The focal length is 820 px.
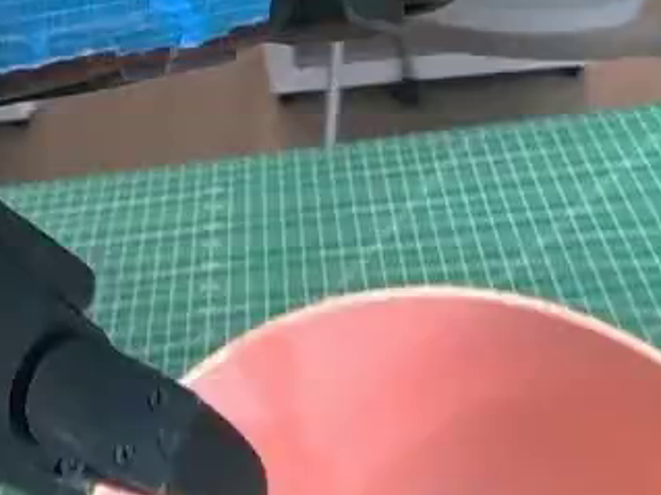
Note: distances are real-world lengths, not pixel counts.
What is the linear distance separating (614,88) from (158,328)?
4.542 feet

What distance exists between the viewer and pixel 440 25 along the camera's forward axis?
107.3 centimetres

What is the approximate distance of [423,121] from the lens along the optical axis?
157.1 centimetres

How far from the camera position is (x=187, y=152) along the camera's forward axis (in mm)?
1598

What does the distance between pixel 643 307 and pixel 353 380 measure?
173mm

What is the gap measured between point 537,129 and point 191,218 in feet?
0.674

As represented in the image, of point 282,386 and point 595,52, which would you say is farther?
point 595,52

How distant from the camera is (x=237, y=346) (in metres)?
0.252

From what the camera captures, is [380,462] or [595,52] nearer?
[380,462]

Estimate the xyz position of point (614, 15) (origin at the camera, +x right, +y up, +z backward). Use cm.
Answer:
(34.3, 28.2, -100.2)

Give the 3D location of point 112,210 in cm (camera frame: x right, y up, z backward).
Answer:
(-12.6, 2.1, -46.0)

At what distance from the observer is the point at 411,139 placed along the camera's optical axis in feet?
1.580

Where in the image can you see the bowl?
[461, 390]

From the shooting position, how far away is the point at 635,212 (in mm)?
425

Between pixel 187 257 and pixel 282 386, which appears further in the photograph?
pixel 187 257

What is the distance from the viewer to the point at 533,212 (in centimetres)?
43.1

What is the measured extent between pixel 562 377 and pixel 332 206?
0.679 feet

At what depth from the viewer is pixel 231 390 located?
25.3cm
